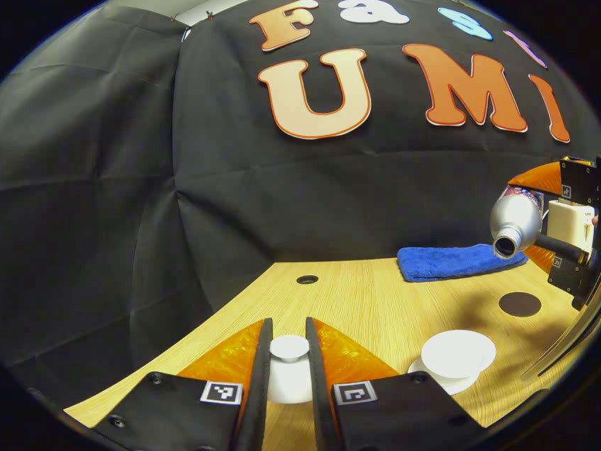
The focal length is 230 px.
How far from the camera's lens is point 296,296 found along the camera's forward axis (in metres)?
0.47

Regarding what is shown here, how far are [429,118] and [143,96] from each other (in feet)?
2.66

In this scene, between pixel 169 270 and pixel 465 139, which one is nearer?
pixel 465 139

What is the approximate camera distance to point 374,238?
24.04 inches

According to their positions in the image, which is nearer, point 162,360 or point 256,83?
point 162,360

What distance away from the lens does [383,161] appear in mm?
538

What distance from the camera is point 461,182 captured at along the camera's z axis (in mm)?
489

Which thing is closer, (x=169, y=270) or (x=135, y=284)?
(x=135, y=284)

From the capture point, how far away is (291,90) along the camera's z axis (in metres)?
0.53

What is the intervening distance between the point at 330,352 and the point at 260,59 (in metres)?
0.78

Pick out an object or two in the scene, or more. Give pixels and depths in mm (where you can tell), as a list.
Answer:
- round dark coaster (520, 304)
- worktop (369, 299): 428 mm
- folded blue cloth (453, 261): 471 mm
- teacup lid (289, 370): 90 mm

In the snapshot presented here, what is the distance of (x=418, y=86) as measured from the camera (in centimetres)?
43.1

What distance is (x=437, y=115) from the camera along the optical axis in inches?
17.48

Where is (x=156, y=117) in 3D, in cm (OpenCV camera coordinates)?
(-42.9, -37.7, 50.9)

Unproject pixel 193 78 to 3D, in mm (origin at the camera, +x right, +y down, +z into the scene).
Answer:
(-342, -563, 536)

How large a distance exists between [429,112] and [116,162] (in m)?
0.81

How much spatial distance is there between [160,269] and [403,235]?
0.69 metres

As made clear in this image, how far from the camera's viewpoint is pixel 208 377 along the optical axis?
0.07m
